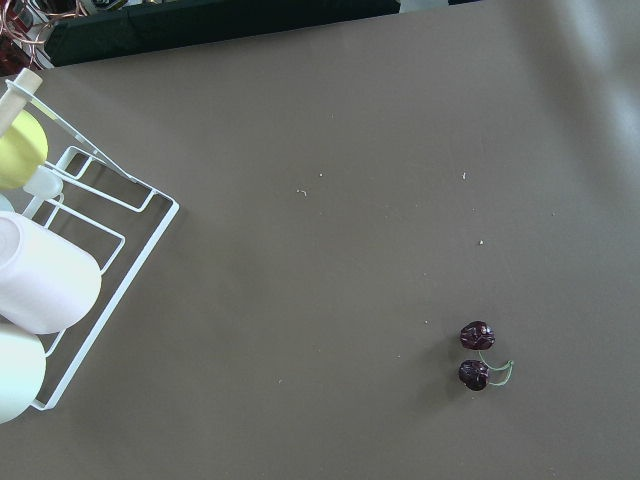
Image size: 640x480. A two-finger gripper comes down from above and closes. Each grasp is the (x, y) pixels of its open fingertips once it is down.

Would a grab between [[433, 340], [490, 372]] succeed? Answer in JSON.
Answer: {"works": false, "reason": "slips"}

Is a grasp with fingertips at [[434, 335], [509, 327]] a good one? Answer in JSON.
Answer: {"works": true}

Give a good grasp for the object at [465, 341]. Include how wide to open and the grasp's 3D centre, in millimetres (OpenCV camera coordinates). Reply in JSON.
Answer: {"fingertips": [[446, 319], [501, 354]], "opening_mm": 58, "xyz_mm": [142, 88, 432]}

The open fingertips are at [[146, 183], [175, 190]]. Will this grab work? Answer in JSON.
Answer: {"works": false, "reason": "slips"}

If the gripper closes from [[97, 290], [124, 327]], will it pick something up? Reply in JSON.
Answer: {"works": true}

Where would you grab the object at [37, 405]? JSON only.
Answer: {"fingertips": [[102, 291], [132, 301]]}

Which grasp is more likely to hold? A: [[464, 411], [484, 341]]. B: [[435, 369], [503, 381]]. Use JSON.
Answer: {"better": "B", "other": "blocked"}

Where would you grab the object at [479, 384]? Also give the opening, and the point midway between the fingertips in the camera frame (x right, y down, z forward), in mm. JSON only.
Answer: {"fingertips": [[444, 364], [494, 383]], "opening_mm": 47, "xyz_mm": [136, 120, 424]}

